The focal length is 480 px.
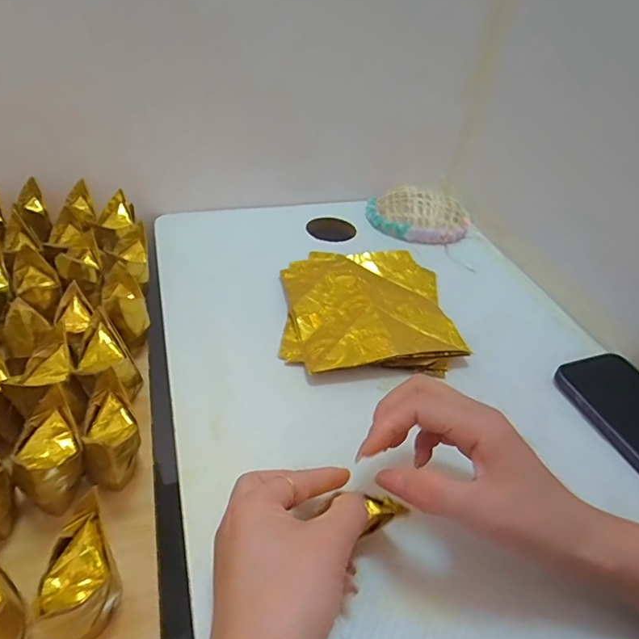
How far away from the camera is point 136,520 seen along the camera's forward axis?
0.956 ft

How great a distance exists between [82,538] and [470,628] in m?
0.202

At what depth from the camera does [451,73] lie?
48.5cm

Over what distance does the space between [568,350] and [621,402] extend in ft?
0.212

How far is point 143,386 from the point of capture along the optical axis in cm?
36.7

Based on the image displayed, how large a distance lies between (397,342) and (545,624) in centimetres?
20.5

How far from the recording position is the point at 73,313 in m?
0.371

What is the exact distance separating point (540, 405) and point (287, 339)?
211mm

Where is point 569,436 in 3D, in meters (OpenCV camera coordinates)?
(0.192, 0.090, 0.365)

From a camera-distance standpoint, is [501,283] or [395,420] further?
[501,283]

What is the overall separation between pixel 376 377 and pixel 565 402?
153mm

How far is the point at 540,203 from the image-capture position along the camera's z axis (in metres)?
0.395

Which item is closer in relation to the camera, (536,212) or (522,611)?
(522,611)

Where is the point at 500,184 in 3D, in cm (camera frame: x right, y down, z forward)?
(15.9, -11.8, 41.5)

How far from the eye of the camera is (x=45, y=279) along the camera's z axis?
1.261 feet

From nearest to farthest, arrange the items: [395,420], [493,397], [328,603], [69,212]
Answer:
[328,603] → [395,420] → [493,397] → [69,212]

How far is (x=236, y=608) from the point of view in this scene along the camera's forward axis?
19.6 centimetres

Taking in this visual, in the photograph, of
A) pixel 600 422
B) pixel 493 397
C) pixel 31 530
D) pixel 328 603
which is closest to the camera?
pixel 328 603

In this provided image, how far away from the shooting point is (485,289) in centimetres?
49.3

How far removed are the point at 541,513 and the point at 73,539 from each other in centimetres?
22.7

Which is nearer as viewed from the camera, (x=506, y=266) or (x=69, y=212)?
(x=69, y=212)

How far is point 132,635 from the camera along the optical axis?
0.245 m

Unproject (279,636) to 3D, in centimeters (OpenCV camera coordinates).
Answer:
(-1.6, 12.3, 18.7)
